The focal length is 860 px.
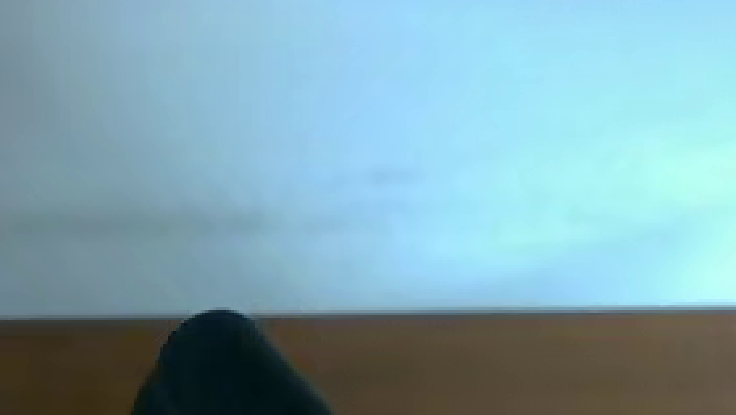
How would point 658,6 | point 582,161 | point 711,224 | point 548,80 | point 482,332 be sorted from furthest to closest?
1. point 482,332
2. point 711,224
3. point 582,161
4. point 548,80
5. point 658,6

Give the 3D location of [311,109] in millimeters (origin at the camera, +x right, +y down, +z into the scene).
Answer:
(-41, -68, 606)

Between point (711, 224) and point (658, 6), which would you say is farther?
point (711, 224)

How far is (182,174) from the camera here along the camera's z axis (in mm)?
655

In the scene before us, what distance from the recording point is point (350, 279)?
74.7 cm

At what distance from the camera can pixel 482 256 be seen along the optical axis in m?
0.719

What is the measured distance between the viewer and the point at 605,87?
1.932 feet

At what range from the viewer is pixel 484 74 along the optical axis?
0.581 m

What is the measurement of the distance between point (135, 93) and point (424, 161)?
0.702ft

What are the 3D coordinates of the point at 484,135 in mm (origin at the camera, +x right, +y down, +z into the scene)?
(82, -51, 620)

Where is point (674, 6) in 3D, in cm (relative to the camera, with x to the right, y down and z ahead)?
(18.7, -12.2, 54.2)

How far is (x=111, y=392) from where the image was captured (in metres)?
0.735

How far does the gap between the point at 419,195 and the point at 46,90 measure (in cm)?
28.5

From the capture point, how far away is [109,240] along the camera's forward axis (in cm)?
71.4

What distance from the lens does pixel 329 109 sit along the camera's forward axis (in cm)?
60.6

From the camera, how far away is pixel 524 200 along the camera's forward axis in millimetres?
670

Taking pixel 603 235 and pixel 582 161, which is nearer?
pixel 582 161

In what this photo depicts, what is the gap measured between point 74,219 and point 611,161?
42.6cm

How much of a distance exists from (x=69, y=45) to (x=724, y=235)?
515 mm

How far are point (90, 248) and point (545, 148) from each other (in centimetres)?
38.4

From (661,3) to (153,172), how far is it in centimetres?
37.4

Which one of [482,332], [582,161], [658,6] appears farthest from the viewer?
[482,332]

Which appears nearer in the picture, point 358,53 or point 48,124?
point 358,53
